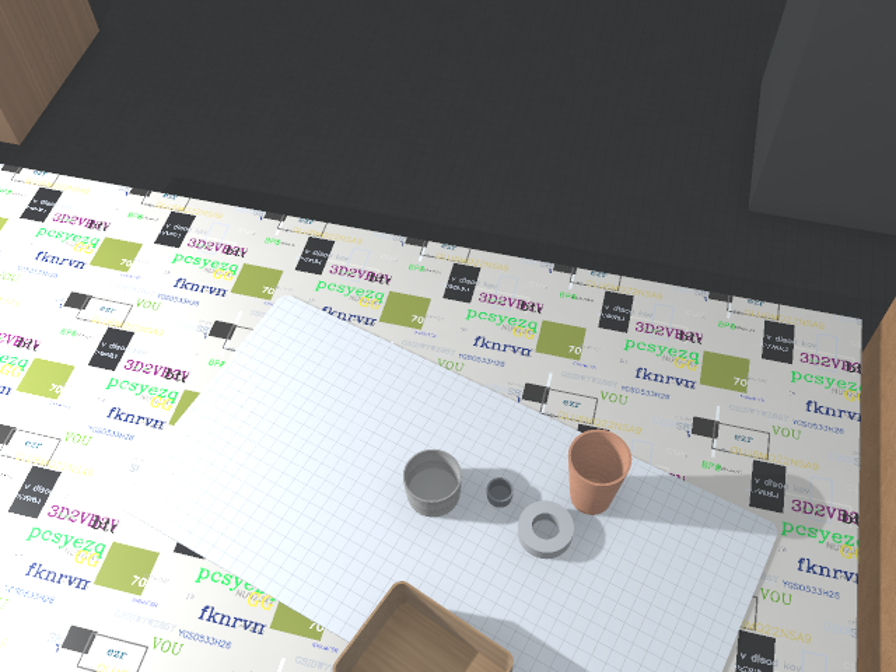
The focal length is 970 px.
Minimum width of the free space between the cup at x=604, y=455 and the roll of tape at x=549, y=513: 1.5 cm
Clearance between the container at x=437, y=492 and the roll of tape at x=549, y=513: 7.4 cm
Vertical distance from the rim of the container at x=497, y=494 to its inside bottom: 1.6 cm
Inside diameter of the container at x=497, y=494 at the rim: 2.7 cm
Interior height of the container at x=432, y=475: 4.1 cm
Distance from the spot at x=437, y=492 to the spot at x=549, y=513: 13.3 cm
